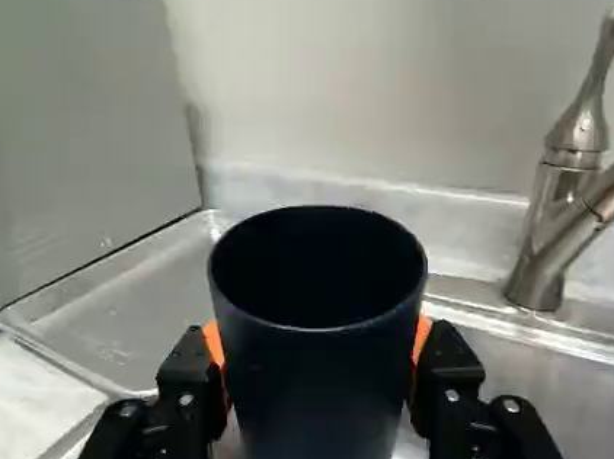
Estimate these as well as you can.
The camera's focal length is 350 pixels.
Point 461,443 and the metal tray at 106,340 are 0.342 m apart.
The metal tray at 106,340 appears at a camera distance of 0.337 m.
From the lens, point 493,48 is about 0.373 m away.
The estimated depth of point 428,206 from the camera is 0.444 m.
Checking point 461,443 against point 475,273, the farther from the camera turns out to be point 475,273.
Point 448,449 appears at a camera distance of 0.099 m.
